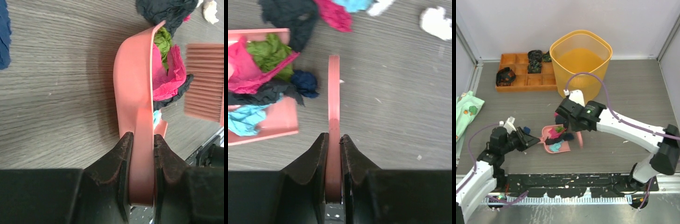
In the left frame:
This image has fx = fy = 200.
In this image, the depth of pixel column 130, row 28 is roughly 21 centimeters.
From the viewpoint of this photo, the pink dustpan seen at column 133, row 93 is 16 centimeters away.
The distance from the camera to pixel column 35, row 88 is 15 centimeters.
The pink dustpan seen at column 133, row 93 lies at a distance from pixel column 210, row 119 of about 19 centimeters.
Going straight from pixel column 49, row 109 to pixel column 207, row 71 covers 22 centimeters.
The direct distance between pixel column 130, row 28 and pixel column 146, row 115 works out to 11 centimeters.
